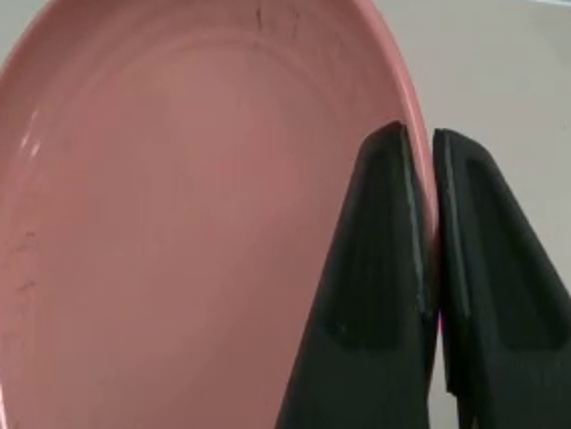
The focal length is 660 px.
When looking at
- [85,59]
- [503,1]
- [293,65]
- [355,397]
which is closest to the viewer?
[355,397]

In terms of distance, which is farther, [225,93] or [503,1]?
[503,1]

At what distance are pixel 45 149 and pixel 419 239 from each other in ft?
0.474

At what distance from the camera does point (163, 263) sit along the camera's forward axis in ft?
0.586

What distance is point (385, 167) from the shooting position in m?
0.107

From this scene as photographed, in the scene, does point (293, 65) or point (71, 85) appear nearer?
point (293, 65)

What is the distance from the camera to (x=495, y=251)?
0.092 metres

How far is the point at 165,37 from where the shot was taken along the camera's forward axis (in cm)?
18.2

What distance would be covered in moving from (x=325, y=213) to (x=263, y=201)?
0.78 inches

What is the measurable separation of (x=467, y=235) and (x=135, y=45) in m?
0.127

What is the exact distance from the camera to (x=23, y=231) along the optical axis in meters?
0.209

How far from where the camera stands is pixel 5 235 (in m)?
0.210

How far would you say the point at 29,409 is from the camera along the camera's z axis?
0.639 feet

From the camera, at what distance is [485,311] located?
0.276 ft

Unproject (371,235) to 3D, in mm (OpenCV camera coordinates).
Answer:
(13, 3, 96)

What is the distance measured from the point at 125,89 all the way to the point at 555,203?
1.268 feet

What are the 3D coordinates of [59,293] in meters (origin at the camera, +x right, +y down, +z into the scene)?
(-0.063, 0.022, 0.199)

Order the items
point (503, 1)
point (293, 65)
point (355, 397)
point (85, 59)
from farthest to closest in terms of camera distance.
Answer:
1. point (503, 1)
2. point (85, 59)
3. point (293, 65)
4. point (355, 397)

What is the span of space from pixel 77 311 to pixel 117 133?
0.051m

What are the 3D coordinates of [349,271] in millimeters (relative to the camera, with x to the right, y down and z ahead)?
(9, 8, 91)

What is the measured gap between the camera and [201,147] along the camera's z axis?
17.4 cm

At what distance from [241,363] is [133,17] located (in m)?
0.098

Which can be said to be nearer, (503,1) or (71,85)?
(71,85)
